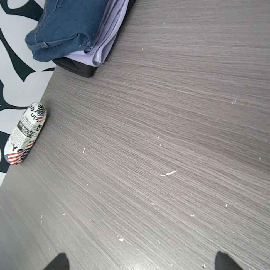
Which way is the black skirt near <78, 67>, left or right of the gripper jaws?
Left
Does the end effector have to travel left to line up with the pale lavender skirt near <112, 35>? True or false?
True
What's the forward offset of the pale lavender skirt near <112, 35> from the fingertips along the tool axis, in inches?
14.9 inches
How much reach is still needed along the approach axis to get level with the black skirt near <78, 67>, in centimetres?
39.5 centimetres
